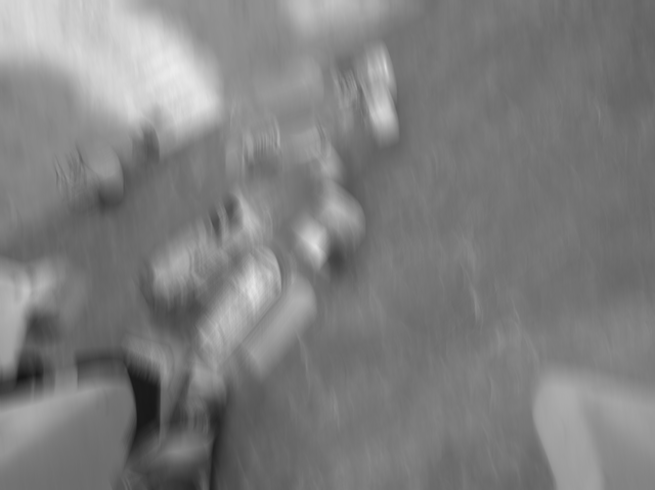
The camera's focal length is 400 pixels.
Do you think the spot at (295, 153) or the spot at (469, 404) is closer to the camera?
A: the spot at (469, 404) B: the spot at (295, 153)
A
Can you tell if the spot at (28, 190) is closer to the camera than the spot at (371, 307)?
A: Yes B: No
B
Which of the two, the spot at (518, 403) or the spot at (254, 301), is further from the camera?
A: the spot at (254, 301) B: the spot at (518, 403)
A
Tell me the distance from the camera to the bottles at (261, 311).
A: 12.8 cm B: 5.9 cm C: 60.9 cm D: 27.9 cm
D
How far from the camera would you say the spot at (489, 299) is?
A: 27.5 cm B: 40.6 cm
A
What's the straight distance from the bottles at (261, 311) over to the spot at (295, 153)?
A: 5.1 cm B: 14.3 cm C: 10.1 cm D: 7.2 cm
B
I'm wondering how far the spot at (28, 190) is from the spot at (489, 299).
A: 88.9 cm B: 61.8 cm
B
